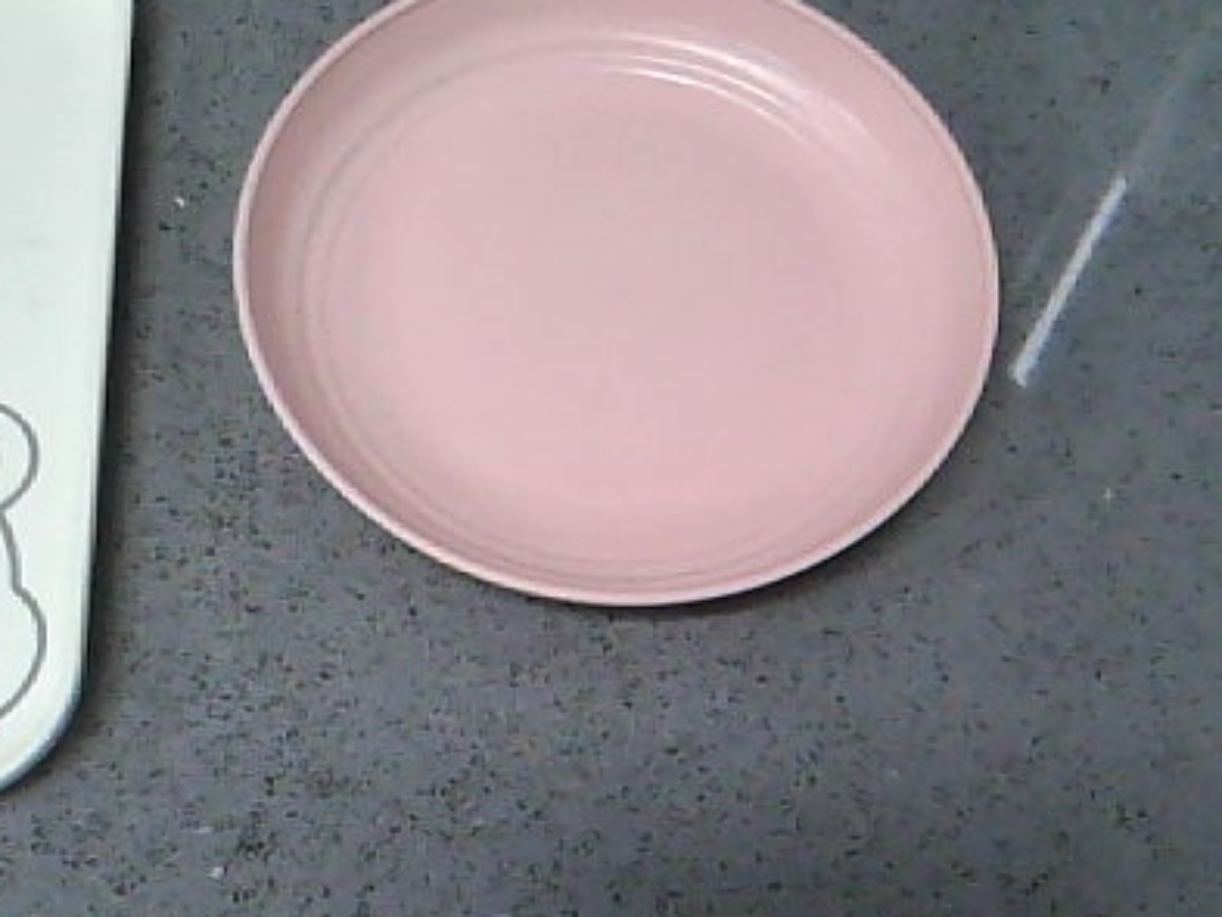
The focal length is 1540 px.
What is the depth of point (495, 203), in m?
0.426
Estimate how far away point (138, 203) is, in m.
0.428
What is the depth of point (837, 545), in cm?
37.4
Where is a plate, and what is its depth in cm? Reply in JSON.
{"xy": [617, 278], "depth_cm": 42.1}
